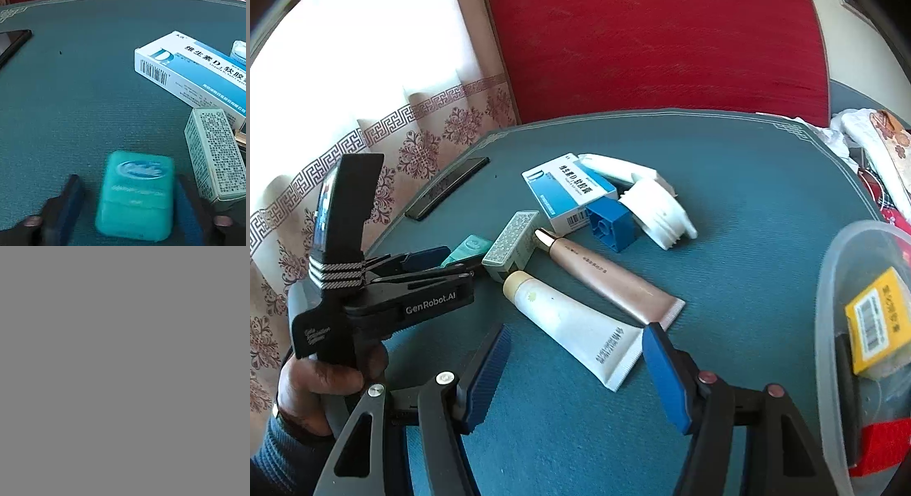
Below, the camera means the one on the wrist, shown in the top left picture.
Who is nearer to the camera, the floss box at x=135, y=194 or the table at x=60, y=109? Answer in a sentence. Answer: In this photo, of the floss box at x=135, y=194 and the table at x=60, y=109, the one closer to the camera is the floss box.
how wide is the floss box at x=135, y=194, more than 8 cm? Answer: no
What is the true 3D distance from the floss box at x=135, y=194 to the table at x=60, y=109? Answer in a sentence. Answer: A straight line from the floss box at x=135, y=194 to the table at x=60, y=109 would be 9.8 cm long.
